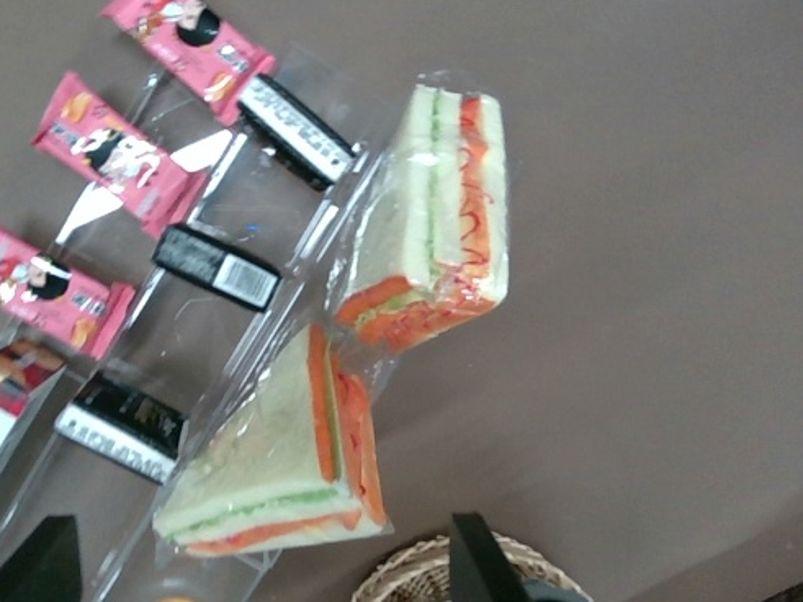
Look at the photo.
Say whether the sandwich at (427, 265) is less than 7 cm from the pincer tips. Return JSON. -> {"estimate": false}
